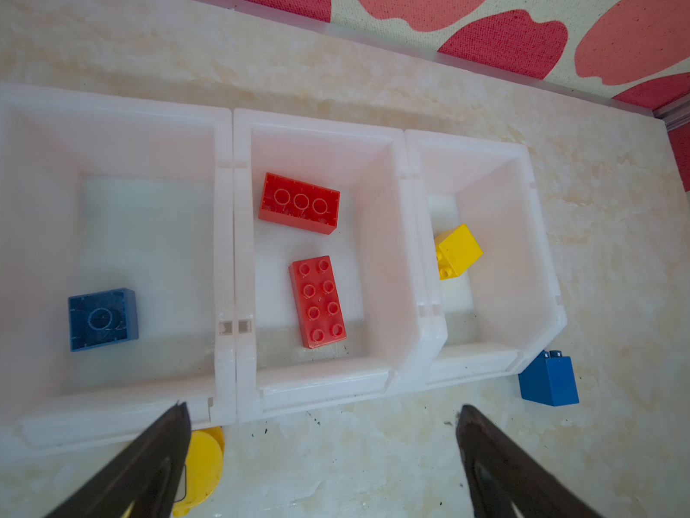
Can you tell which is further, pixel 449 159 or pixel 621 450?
pixel 621 450

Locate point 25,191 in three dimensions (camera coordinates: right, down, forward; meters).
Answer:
(-0.176, -0.034, 0.144)

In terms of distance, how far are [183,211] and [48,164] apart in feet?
0.268

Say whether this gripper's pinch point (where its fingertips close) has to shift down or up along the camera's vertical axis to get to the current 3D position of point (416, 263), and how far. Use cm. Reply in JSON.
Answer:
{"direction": "up", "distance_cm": 4.7}

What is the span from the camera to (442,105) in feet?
1.142

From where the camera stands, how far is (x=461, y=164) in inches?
10.18

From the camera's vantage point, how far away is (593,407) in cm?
33.4

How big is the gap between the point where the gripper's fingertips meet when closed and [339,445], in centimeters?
16.6

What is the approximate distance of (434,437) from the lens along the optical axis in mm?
264

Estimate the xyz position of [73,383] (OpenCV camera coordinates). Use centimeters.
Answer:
(-18.1, 7.8, 18.0)

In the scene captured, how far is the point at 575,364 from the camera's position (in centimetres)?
33.8

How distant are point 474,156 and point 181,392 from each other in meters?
0.268

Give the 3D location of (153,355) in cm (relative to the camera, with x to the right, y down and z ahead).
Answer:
(-13.8, 6.4, 19.8)

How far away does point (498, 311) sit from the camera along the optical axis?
0.915ft

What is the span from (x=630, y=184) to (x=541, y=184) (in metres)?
0.173

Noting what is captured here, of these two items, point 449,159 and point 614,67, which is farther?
point 614,67

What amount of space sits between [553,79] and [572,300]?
32.4 centimetres

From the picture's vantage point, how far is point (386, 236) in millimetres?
221

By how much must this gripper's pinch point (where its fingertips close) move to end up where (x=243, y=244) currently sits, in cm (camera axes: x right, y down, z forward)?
(-4.9, -5.7, 6.5)

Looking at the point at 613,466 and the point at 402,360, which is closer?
the point at 402,360

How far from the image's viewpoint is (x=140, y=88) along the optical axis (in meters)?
0.231

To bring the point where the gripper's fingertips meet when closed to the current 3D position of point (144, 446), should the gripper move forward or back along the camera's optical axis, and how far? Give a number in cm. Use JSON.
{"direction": "back", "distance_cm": 2.4}

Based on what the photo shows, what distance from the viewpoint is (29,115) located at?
141mm

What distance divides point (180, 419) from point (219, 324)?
0.065 meters

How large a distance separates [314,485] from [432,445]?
0.108m

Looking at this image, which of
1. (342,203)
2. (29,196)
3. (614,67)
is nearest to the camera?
(29,196)

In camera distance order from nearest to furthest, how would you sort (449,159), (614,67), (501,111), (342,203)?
1. (449,159)
2. (342,203)
3. (501,111)
4. (614,67)
